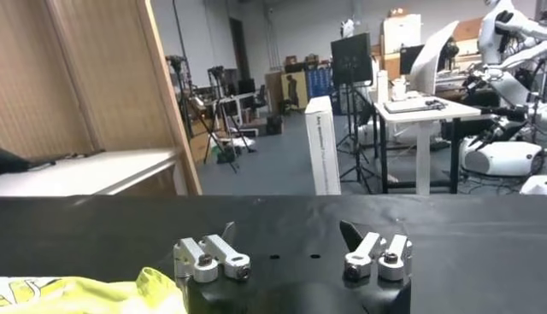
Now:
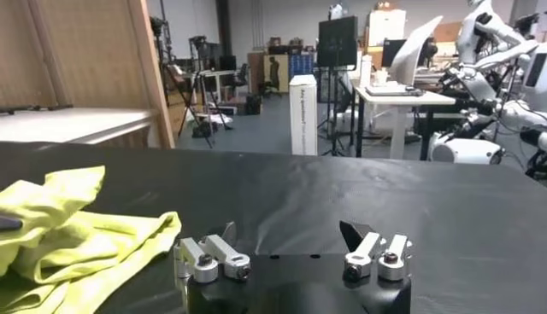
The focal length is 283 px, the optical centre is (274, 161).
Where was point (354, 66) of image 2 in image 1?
[370, 81]
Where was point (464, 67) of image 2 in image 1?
[489, 69]
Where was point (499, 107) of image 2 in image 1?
[532, 111]
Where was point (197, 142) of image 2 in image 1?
[222, 168]
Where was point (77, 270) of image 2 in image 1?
out of view
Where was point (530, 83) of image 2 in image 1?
out of view
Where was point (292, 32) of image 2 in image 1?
[307, 49]
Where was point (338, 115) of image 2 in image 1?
[360, 128]
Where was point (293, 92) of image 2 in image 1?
[309, 120]
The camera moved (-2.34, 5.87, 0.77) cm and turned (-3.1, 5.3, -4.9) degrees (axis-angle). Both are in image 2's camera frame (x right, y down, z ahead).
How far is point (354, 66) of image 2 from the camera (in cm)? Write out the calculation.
Match in image 1: (370, 81)
Lens distortion: small
Corrected for the turn = (370, 81) rotated by (3.1, -5.3, 4.9) degrees = (350, 74)
Shift in y = 74 - 66 = 8 px, too small to triangulate
Depth by eye ≈ 201.6 cm
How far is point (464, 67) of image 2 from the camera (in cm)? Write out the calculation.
Match in image 1: (489, 69)
Lens distortion: small
Corrected for the turn = (489, 69) rotated by (3.1, -5.3, 4.9) degrees = (461, 75)
Shift in y = 75 - 67 = 8 px, too small to triangulate
Depth by eye ≈ 219.7 cm
